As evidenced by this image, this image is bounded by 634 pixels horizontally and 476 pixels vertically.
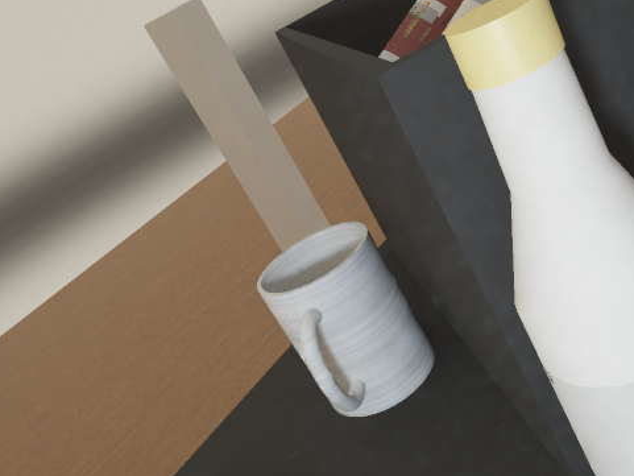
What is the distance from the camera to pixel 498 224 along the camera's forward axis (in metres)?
0.284

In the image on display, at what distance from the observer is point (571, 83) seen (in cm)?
20.1

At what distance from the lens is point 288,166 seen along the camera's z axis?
2.672 m

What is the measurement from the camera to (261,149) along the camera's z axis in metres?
2.598

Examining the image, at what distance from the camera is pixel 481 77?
7.91 inches

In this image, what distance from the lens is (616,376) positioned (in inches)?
8.57

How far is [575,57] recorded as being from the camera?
0.879 ft

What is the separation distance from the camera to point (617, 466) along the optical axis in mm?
240

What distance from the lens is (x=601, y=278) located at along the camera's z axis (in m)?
0.208
